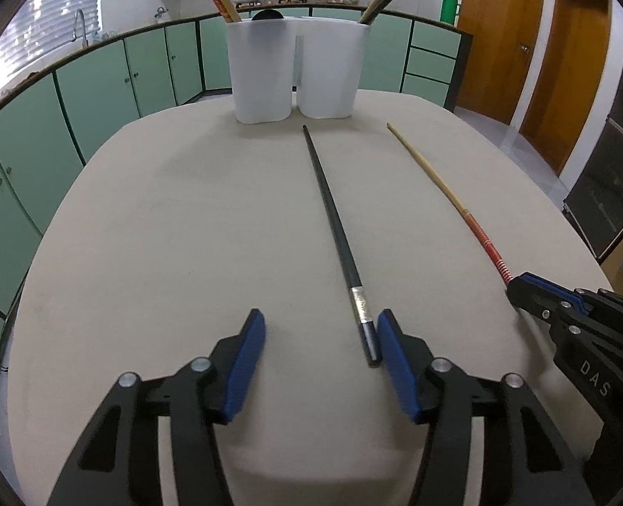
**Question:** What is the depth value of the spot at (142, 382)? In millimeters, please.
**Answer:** 65 mm

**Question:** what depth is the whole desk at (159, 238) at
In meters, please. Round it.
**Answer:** 0.16 m

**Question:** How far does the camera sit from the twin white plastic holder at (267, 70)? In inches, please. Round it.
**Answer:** 8 in

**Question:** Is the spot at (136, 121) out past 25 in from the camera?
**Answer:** No

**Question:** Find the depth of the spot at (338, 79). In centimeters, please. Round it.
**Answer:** 23 cm

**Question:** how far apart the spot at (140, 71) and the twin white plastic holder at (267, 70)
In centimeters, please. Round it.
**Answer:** 159 cm

